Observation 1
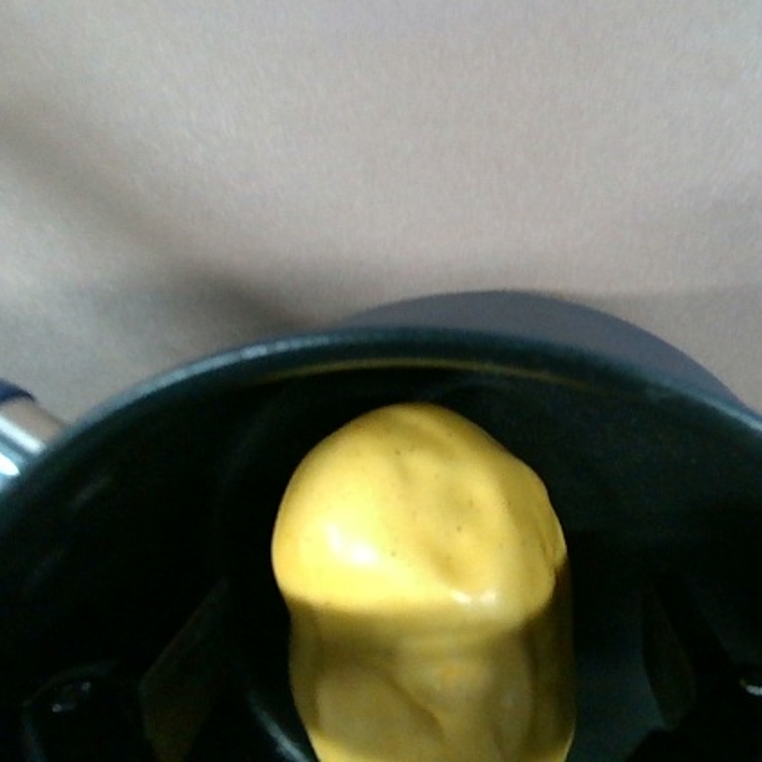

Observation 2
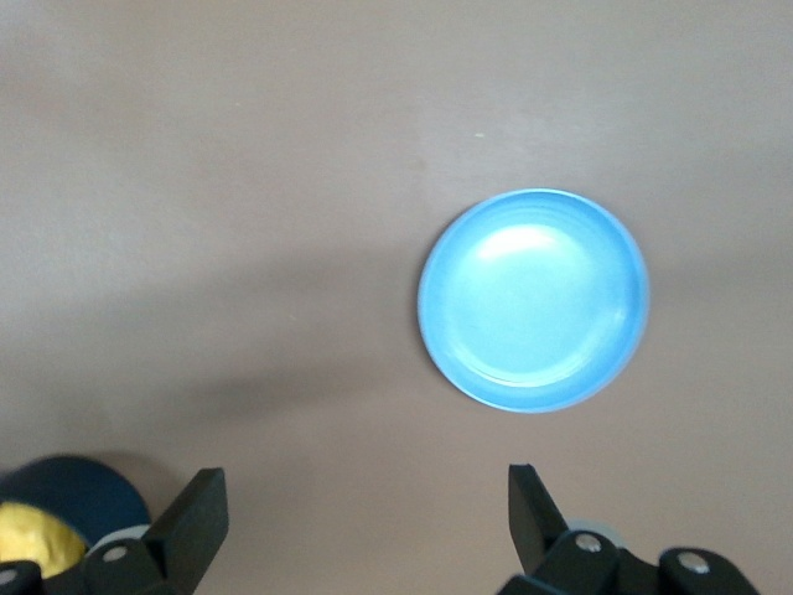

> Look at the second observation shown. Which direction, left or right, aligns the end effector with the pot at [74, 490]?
left
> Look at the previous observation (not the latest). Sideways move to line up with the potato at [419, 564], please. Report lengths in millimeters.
left by 1 mm
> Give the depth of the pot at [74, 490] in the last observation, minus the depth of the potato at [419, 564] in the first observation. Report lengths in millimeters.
296 mm
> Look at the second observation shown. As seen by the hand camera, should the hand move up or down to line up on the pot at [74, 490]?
down
